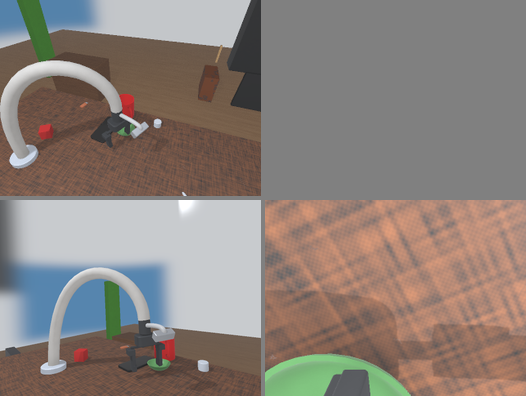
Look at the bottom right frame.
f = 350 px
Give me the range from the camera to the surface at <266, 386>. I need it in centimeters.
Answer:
The surface at <266, 386> sits about 16.8 centimeters away.
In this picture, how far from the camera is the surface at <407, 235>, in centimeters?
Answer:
It's 14.6 centimeters away.
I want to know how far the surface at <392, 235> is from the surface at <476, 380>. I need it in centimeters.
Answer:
8.3 centimeters or so.
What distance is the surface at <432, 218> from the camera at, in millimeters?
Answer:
It's about 142 millimeters away.
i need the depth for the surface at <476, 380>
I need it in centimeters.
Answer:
Maybe 17.1 centimeters.
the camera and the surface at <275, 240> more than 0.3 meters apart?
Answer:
No
